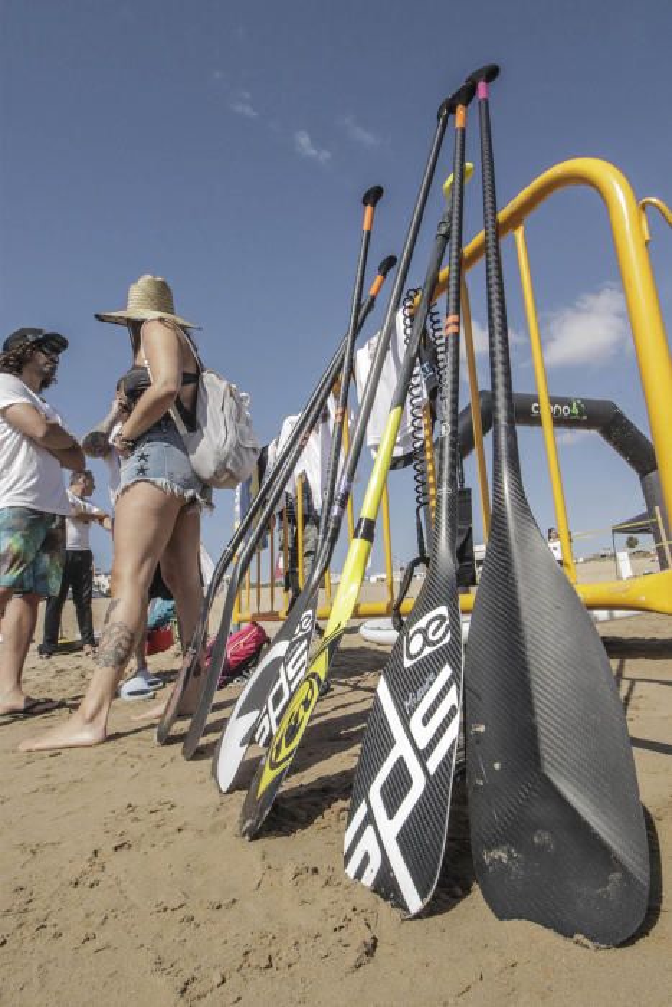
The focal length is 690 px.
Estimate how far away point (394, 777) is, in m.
1.234
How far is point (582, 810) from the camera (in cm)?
107.3
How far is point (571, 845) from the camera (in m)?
1.064
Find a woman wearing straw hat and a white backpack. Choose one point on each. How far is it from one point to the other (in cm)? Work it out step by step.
Woman wearing straw hat: at (146, 501), depth ~ 215.6 cm
White backpack: at (219, 430), depth ~ 228.0 cm
Gap in the image plane ~ 31.4 cm
Depth gap = 228.0 - 215.6 = 12.4 cm
Total distance = sqrt(gap in the image plane**2 + depth gap**2) = sqrt(31.4**2 + 12.4**2) = 33.8 cm
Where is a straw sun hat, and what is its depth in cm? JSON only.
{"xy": [147, 304], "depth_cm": 242.2}
